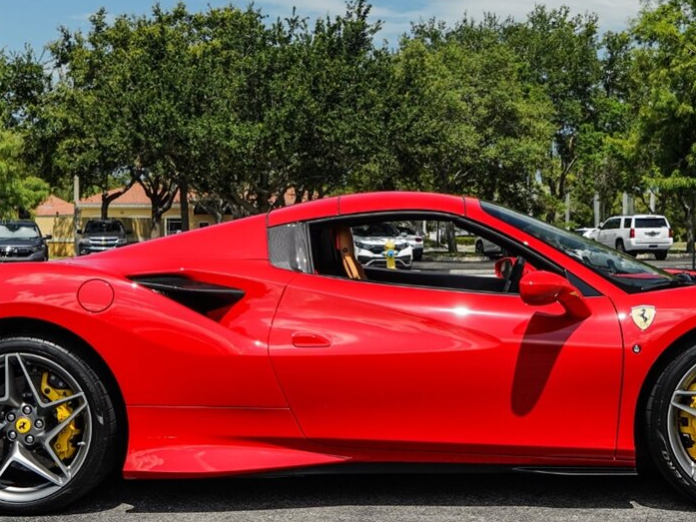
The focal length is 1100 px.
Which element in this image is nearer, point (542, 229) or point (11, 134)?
point (542, 229)

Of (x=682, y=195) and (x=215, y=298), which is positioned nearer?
(x=215, y=298)

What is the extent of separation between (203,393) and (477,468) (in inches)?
47.4

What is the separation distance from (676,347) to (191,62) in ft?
126

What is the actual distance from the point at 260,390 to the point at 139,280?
29.9 inches

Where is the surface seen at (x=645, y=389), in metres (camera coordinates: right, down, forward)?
(1.24, 0.54, 4.48)

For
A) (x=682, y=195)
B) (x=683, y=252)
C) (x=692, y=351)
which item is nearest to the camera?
(x=692, y=351)

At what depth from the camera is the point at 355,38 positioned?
4289cm

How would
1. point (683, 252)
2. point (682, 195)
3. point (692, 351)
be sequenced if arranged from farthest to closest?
point (683, 252)
point (682, 195)
point (692, 351)

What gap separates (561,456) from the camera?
4507mm

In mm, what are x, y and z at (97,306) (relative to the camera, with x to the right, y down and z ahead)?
(-1076, 198, 4827)

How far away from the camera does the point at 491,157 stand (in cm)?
5447

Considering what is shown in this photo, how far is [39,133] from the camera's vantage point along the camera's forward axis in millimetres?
56905

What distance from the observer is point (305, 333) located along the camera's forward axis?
4.68 meters

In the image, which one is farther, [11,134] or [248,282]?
[11,134]

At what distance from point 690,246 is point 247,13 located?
781 inches

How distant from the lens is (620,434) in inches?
176

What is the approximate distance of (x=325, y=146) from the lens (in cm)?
4022

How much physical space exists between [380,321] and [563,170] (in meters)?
64.8

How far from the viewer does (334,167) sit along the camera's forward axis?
135 feet

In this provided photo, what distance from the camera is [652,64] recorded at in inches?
1343

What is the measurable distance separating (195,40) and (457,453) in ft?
177

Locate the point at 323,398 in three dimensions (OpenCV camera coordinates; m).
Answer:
(-0.10, 0.58, 4.62)
